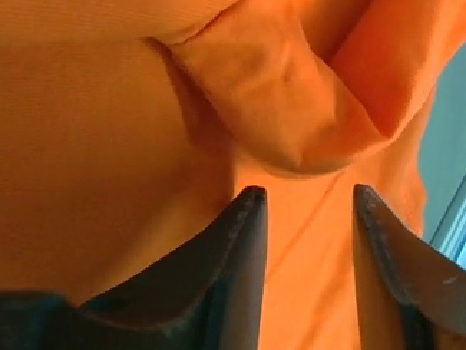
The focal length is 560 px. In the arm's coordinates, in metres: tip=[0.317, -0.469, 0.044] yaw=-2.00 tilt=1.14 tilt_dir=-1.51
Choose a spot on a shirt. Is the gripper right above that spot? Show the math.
Shirt: at (297, 103)
Spot straight below the gripper: (241, 179)
Error right in the image ≈ -0.004 m
Error up in the image ≈ 0.027 m
Image right, in the arm's axes = (cos(yaw), sin(yaw)) = (cos(-2.00), sin(-2.00)) = (-0.416, -0.909)
Image up, in the arm's axes = (-sin(yaw), cos(yaw)) = (0.909, -0.416)
Move = error right × image right + error up × image up = -0.004 × (-0.416, -0.909) + 0.027 × (0.909, -0.416) = (0.026, -0.008) m
Target = tip + move = (0.317, -0.469) + (0.026, -0.008) = (0.343, -0.477) m
Length of the move = √(0.026² + (-0.008)²) = 0.027 m
Lined up (within 0.02 m)? 0.027 ≥ 0.02, so no
